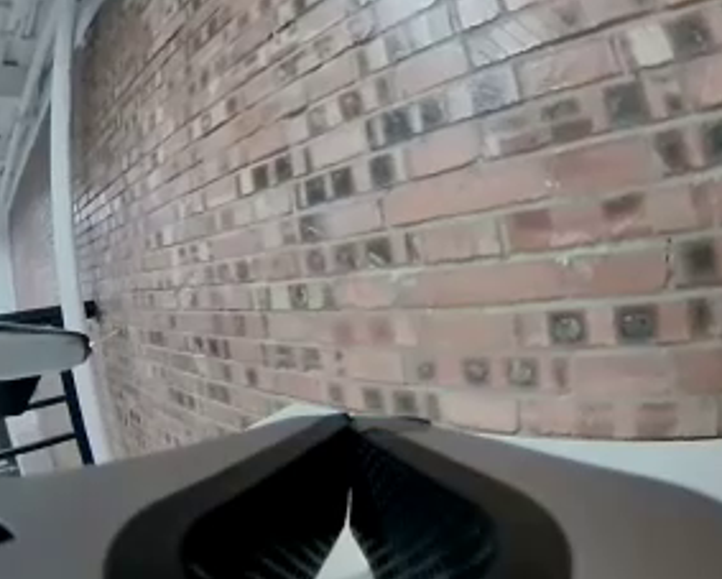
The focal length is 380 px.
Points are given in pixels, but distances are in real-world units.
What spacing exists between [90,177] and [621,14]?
1.959m

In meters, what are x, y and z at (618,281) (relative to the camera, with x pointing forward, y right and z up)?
(0.401, 0.296, 0.001)

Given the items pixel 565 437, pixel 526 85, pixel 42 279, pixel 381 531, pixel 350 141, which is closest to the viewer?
pixel 381 531

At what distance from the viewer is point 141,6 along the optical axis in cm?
102.2

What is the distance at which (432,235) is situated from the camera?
1.755 feet

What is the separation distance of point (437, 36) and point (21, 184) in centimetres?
427.3

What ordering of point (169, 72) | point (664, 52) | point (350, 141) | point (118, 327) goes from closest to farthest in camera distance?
point (664, 52)
point (350, 141)
point (169, 72)
point (118, 327)

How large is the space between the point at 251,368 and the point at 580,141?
0.774 meters

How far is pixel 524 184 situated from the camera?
44.5 cm

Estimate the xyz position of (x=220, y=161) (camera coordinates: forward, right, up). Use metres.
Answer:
(0.818, -0.324, 0.287)

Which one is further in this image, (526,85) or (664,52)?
(526,85)

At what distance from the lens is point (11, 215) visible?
10.122ft

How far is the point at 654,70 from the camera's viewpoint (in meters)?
0.324

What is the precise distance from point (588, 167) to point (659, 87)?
12.2 centimetres

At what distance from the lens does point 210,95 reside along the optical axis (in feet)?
2.654

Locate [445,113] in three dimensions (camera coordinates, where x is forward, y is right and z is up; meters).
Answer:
(0.486, 0.118, 0.239)

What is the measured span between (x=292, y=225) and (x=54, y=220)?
144.0 cm

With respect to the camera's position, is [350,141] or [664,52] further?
[350,141]

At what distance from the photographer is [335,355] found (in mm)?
690

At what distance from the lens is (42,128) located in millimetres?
2278

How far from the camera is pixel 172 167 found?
0.969 metres

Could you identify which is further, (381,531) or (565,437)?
(565,437)

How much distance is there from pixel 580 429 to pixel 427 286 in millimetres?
281
